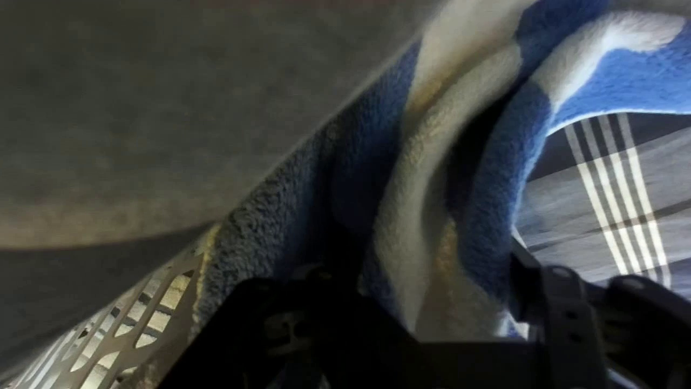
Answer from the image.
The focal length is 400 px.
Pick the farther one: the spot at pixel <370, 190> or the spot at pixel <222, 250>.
The spot at pixel <370, 190>.
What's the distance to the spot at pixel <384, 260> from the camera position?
0.134 m.
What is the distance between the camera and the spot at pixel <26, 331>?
0.069 m.
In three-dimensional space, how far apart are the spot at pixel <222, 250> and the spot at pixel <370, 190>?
0.063 m.
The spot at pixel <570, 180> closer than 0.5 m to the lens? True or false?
True.
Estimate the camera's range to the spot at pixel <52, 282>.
0.061 m.
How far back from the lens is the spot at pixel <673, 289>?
0.398 m.
